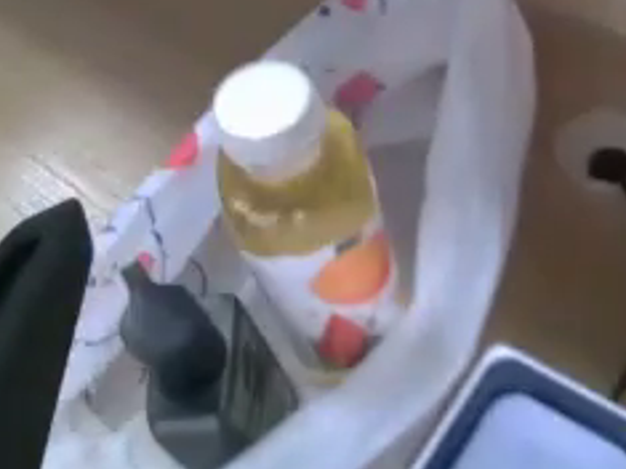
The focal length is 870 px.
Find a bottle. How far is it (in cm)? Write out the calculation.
Location: (299, 203)
Edges: (233, 238), (374, 190)
Size in the image = sqrt((374 - 233)**2 + (238 - 190)**2) = 149 px
Real size ~ 6.1 cm
Depth = focal length * real size / size in the image = 870 * 6.1 / 149 = 35.6 cm
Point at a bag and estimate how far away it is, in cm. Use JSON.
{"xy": [411, 46], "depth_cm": 48.7}
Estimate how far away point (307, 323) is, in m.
0.406
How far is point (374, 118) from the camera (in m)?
0.517
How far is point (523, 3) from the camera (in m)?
0.576
